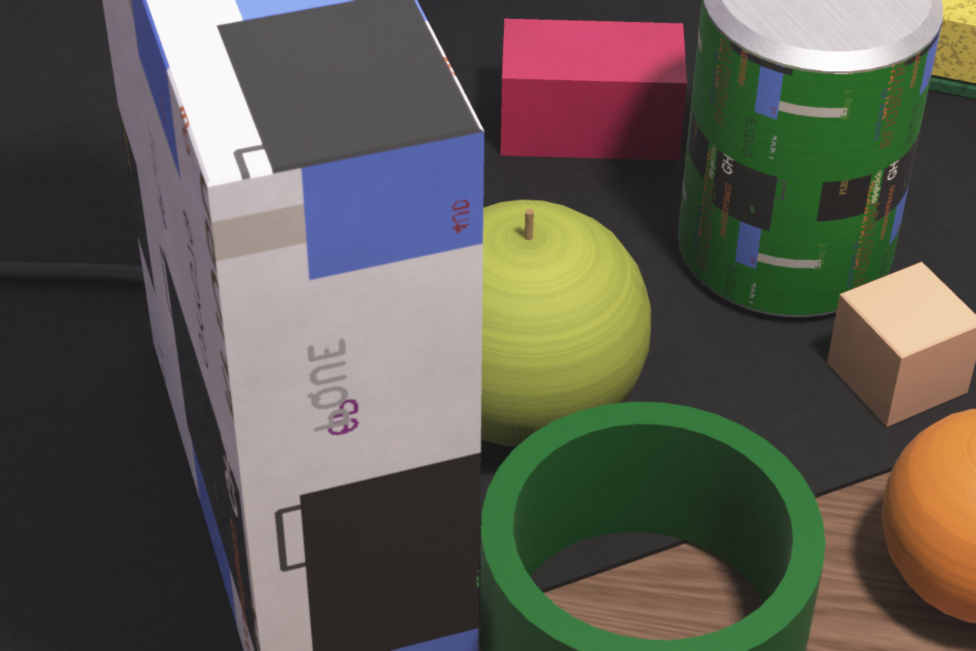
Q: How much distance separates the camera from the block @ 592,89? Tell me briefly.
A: About 713 millimeters from the camera.
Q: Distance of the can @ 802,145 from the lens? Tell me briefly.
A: Roughly 620 millimeters.
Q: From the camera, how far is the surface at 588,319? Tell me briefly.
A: The depth is 588 millimeters.
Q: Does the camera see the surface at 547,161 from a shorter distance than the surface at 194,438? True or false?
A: false
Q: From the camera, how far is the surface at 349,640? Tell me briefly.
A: The depth is 533 millimeters.
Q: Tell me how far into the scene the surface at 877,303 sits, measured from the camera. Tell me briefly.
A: Close to 634 millimeters.
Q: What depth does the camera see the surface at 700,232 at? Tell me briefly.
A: I'd estimate 670 millimeters.
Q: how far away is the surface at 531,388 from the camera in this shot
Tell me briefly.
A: About 589 millimeters from the camera.
